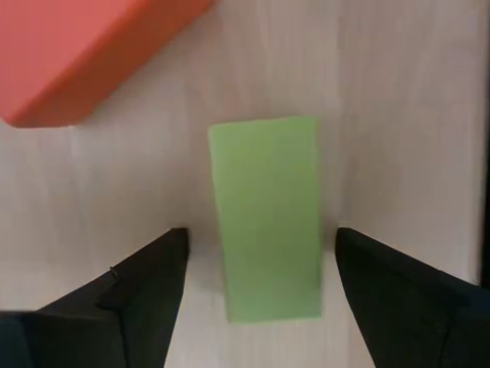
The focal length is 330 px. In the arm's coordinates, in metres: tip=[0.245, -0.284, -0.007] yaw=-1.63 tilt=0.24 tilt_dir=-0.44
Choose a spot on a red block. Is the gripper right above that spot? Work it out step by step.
Red block: at (51, 46)
Where the gripper would land: (257, 244)
Error right in the picture ≈ -0.049 m
Error up in the picture ≈ 0.054 m
Picture right, in the arm's axes = (cos(yaw), sin(yaw)) = (cos(-1.63), sin(-1.63)) = (-0.059, -0.998)
Picture up, in the arm's axes = (-sin(yaw), cos(yaw)) = (0.998, -0.059)
Move = error right · picture right + error up · picture up = -0.049 · (-0.059, -0.998) + 0.054 · (0.998, -0.059) = (0.057, 0.046) m
Target = tip + move = (0.245, -0.284) + (0.057, 0.046) = (0.302, -0.238) m
Distance to move = √(0.057² + 0.046²) = 0.073 m
Lined up (within 0.02 m)? 0.073 ≥ 0.02, so no
